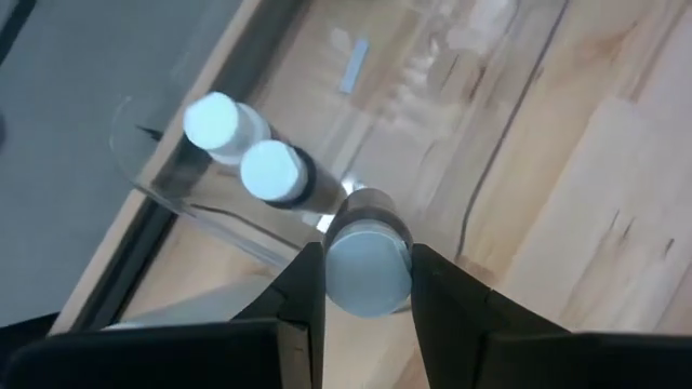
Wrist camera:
- In this picture, how far from the camera is the point at (43, 289) in cm? Answer in JSON.
- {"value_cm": 114.4}
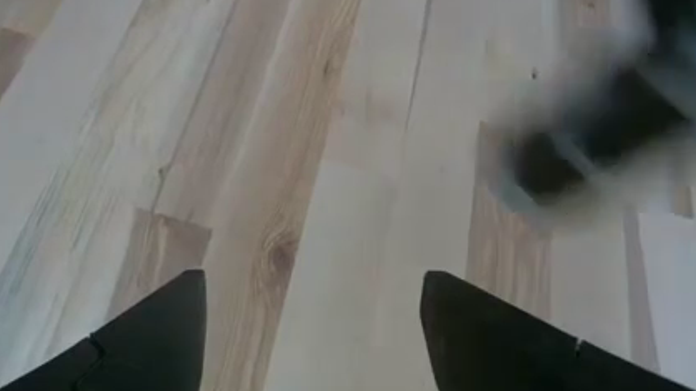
- In this picture, how far from the camera is the point at (32, 255) in cm? Answer in JSON.
- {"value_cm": 23.5}
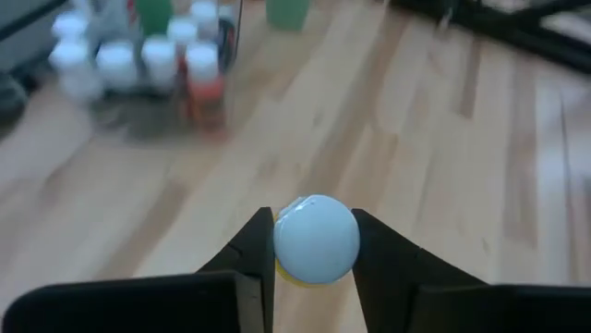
- In this picture, how far from the camera is the point at (65, 166) in cm? Answer in JSON.
- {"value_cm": 29.6}
